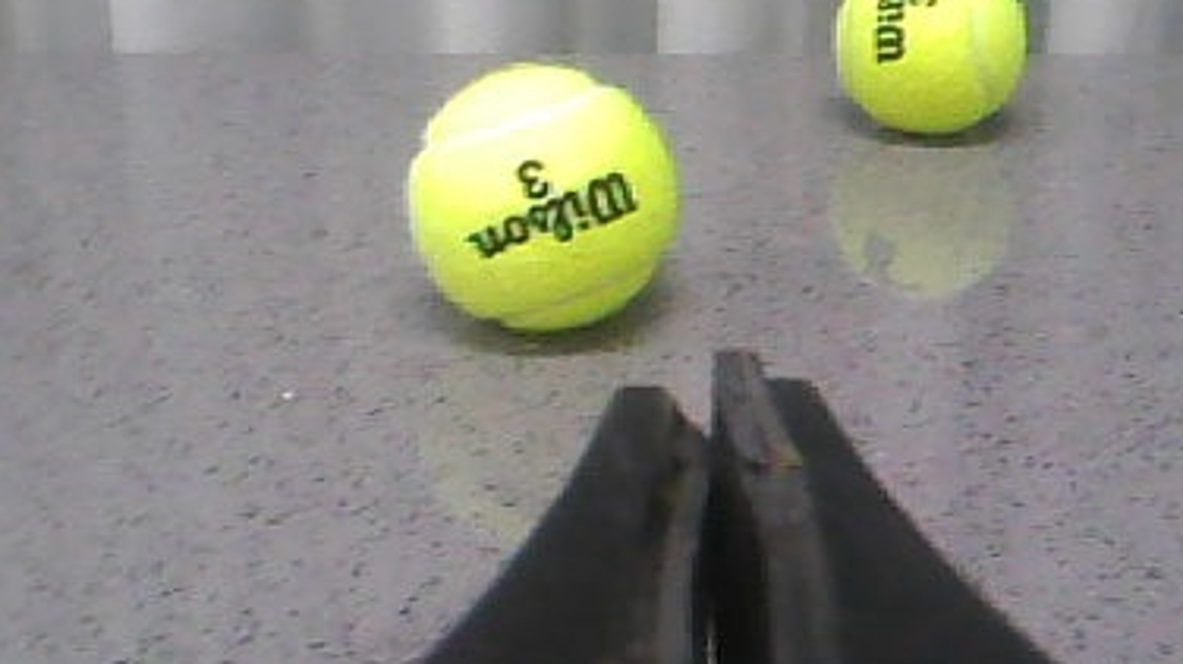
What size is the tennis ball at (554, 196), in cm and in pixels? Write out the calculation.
True size ≈ 6.7 cm
Edge pixels: (407, 196), (678, 196)
Size in pixels = 678 - 407 = 271 px
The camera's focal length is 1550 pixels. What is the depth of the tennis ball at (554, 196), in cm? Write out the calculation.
Distance from the camera = focal length * true size / size in pixels = 1550 * 6.7 / 271 = 38.3 cm
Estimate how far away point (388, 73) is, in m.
0.64
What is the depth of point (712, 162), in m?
0.53
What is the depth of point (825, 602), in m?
0.08
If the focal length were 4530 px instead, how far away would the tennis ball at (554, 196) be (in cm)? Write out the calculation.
Distance from the camera = focal length * true size / size in pixels = 4530 * 6.7 / 271 = 112.0 cm
